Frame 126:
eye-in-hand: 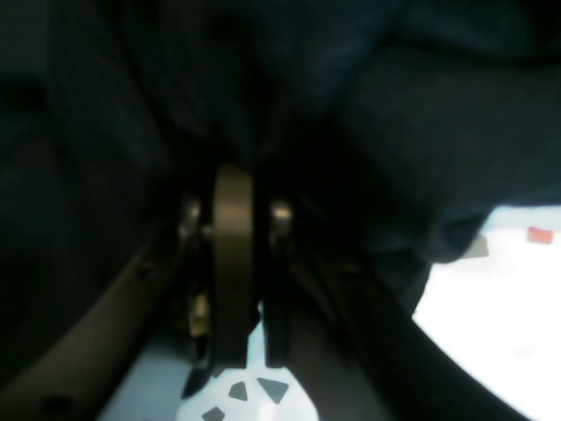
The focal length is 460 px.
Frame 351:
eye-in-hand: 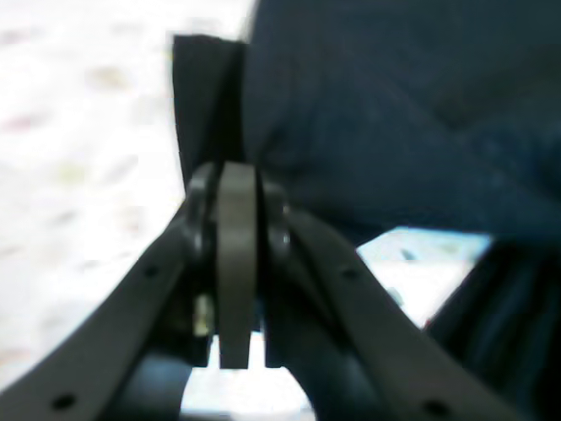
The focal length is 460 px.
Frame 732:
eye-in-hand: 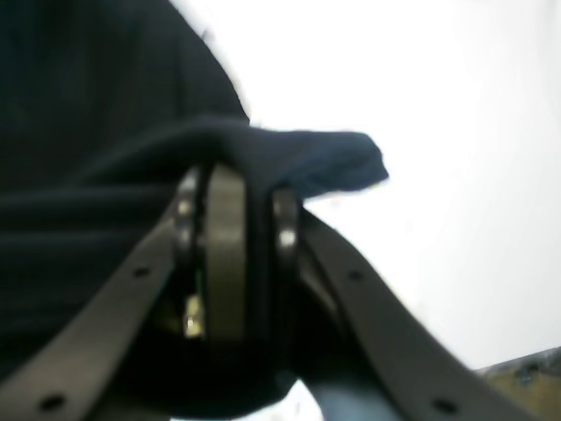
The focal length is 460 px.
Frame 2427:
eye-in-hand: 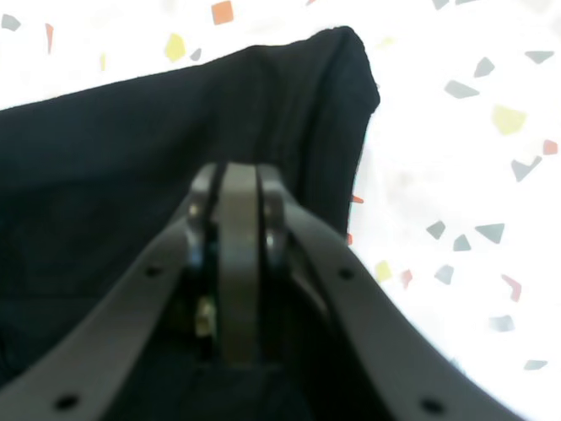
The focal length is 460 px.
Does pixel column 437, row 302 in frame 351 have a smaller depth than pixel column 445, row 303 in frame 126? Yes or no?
No
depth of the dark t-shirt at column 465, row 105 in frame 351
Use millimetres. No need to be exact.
210 millimetres
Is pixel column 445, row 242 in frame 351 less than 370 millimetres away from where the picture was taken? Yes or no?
Yes
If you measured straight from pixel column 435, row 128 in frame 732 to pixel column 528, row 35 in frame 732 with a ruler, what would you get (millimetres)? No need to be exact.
127 millimetres
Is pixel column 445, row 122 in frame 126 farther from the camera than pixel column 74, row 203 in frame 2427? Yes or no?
No
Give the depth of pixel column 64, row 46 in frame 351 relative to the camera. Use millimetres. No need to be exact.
193 millimetres
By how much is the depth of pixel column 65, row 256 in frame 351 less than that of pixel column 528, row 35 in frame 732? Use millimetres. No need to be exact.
236 millimetres
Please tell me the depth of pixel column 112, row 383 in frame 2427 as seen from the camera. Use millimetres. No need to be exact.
58 millimetres
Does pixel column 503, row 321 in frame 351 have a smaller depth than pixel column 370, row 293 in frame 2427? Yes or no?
No
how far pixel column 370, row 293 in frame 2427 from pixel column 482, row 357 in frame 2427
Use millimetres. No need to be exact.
134 millimetres
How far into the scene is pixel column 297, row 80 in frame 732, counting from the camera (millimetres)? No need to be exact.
348 millimetres
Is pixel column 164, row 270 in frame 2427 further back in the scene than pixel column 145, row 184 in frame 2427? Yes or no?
No
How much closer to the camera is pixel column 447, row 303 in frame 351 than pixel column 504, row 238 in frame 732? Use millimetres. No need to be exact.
198 millimetres
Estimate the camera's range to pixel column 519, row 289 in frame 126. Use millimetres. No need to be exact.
138 millimetres
